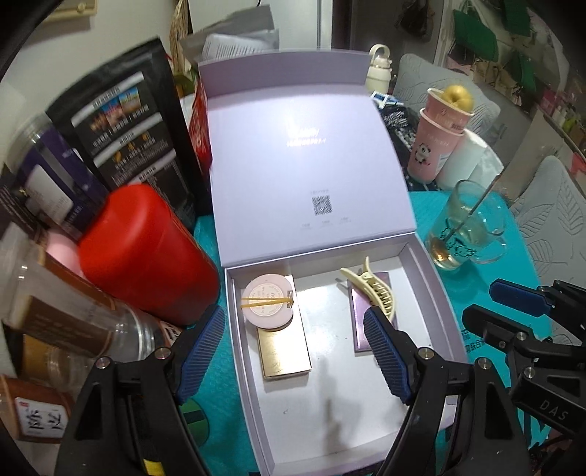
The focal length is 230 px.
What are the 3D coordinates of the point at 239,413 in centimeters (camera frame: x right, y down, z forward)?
(-5.6, 17.8, 18.8)

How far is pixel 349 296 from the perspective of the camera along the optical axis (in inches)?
9.72

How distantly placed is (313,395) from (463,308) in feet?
0.758

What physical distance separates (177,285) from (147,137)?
6.11 inches

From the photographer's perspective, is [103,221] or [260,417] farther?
[260,417]

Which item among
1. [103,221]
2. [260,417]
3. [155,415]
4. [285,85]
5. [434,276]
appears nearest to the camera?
[155,415]

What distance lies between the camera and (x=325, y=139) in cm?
23.4

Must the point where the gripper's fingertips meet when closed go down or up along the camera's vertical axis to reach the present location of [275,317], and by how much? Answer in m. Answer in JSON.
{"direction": "down", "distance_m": 0.027}

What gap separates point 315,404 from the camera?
0.193m

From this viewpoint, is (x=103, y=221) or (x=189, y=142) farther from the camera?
(x=189, y=142)

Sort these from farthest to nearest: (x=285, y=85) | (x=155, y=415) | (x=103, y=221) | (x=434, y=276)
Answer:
(x=285, y=85) > (x=434, y=276) > (x=103, y=221) > (x=155, y=415)

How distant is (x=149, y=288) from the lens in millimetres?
157

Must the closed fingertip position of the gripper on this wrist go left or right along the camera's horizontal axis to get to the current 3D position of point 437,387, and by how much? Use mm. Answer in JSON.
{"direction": "right", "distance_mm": 48}

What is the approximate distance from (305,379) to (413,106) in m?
0.799

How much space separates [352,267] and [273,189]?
5.33 inches

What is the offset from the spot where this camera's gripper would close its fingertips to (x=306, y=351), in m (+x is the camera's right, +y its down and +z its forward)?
(0.013, 0.060, 0.060)

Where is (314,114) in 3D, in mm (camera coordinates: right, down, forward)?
(27, -161, 237)

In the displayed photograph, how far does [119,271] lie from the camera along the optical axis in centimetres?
12.8

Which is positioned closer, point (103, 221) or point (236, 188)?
point (103, 221)

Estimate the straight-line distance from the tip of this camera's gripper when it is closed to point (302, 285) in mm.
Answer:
133

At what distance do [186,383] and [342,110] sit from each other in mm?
302

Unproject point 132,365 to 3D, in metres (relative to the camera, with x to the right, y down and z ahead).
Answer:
(-0.063, 0.047, 0.063)

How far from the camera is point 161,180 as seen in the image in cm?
21.5

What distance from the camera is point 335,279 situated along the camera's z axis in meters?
0.265

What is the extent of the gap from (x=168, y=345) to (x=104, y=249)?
0.098 m

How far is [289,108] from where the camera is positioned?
0.236 metres

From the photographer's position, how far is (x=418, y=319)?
23.5cm
